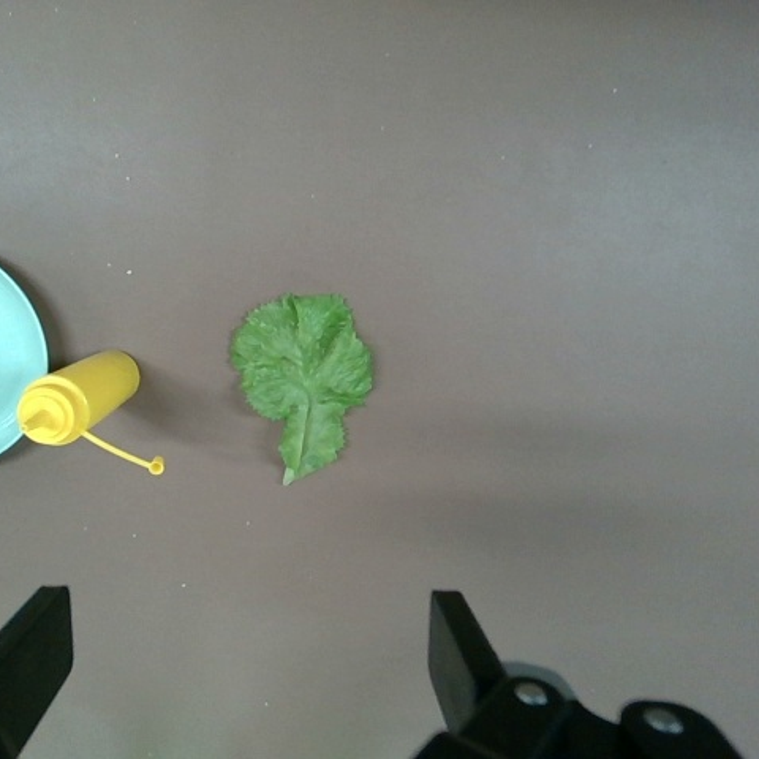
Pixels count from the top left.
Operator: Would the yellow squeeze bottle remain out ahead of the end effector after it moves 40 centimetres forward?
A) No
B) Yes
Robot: A
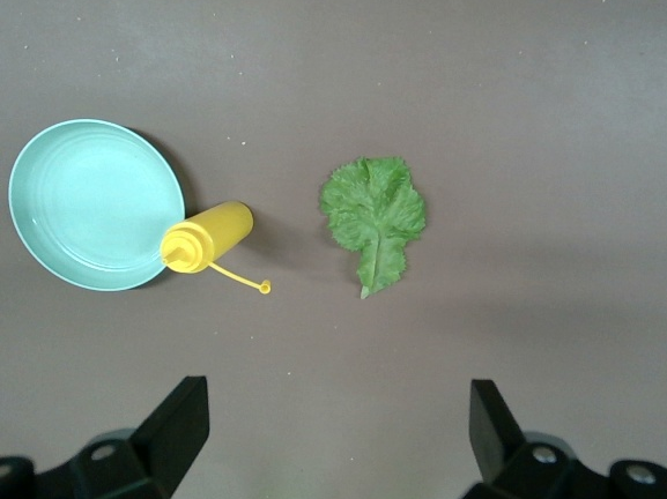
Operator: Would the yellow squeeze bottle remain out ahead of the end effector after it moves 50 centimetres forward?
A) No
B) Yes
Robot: A
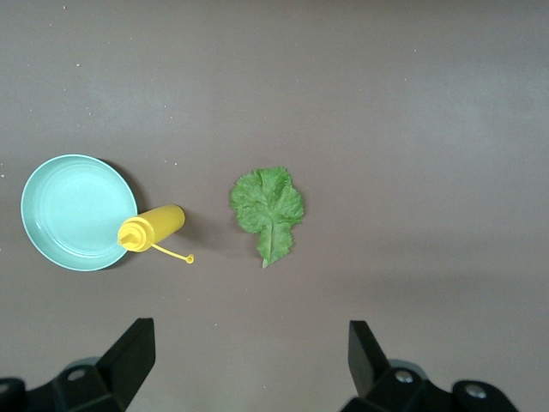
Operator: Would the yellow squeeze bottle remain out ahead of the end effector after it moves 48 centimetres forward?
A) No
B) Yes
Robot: A
